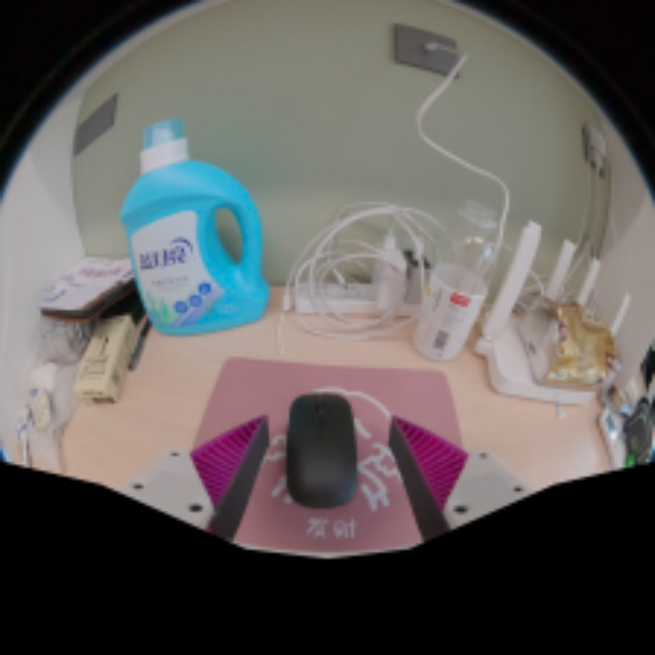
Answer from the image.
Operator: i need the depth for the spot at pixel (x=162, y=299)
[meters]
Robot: Looks like 0.266 meters.
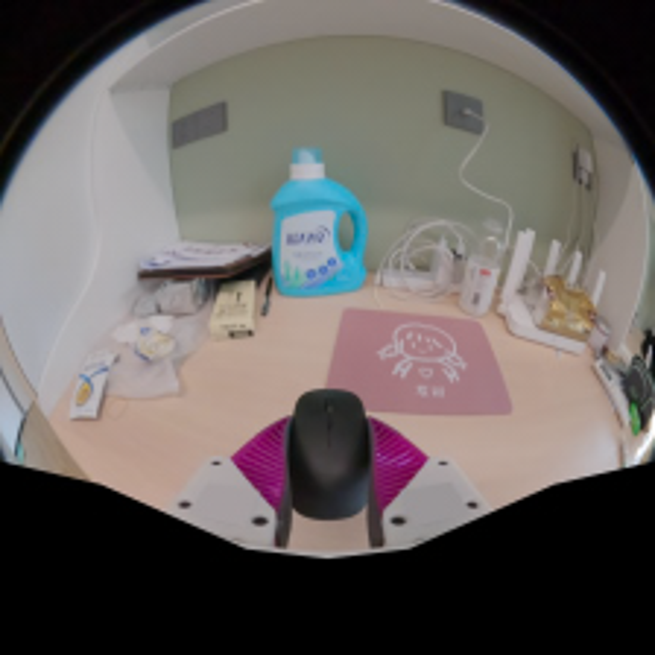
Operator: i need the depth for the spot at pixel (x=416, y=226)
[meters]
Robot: Looks like 0.492 meters.
